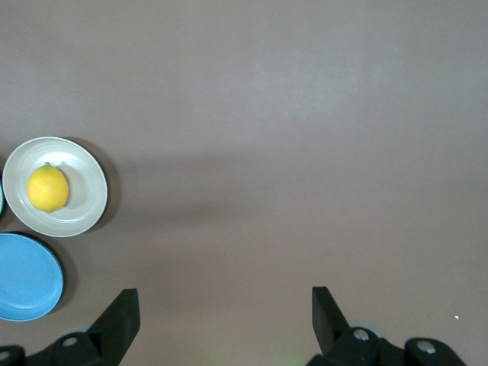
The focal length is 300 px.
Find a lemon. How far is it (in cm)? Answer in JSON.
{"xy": [48, 188], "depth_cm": 52.0}
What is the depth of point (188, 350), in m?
0.652
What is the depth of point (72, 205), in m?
0.575
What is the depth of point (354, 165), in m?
0.573
